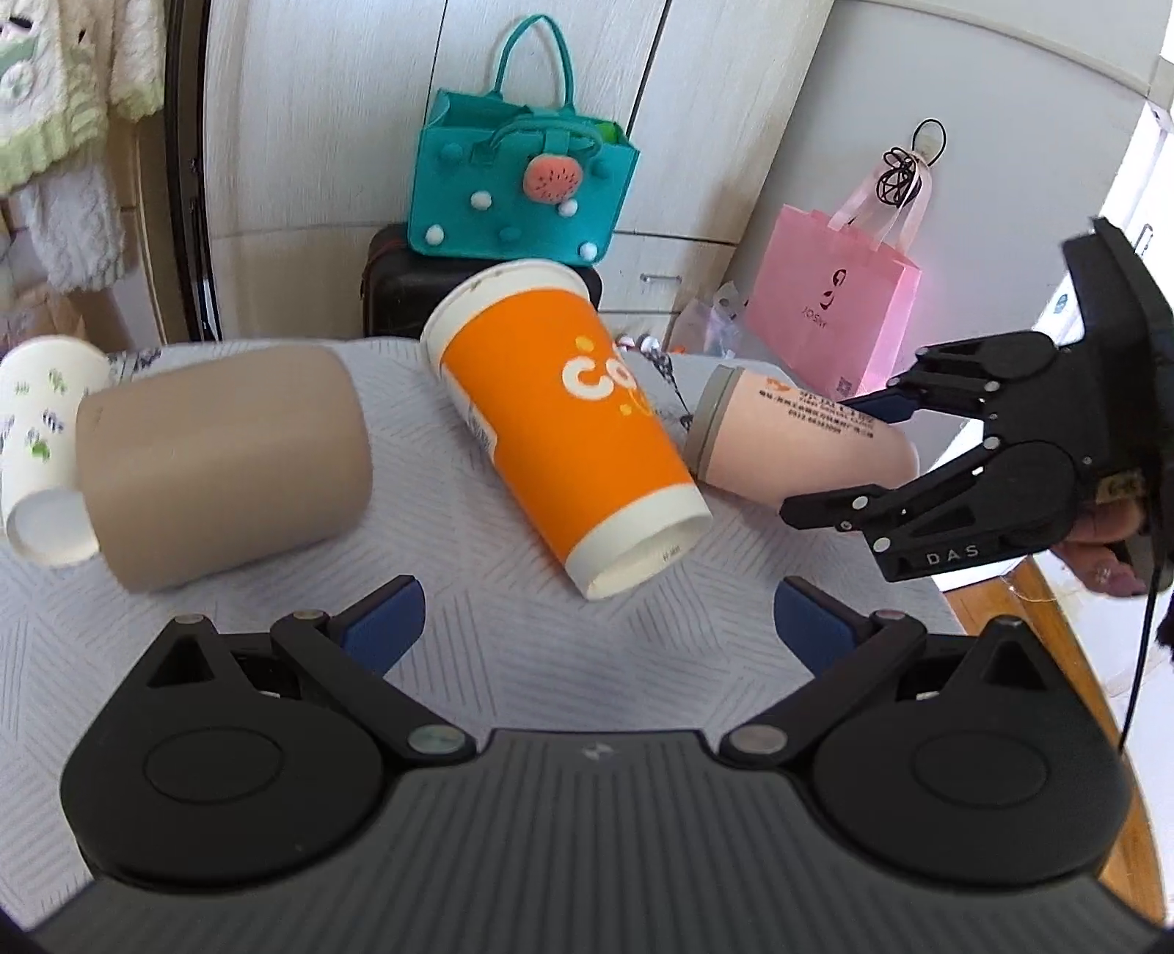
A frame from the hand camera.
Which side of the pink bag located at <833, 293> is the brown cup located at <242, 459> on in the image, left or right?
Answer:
left
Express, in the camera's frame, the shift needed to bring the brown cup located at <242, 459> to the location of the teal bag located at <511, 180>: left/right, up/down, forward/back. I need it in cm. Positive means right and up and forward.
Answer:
(0.5, 34.8, 48.1)
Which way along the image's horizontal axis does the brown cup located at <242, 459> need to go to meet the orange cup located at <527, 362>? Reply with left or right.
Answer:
right
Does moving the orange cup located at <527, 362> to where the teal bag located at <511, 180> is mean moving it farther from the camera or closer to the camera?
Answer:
farther
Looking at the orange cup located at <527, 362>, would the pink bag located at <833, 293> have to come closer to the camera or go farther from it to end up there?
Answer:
closer
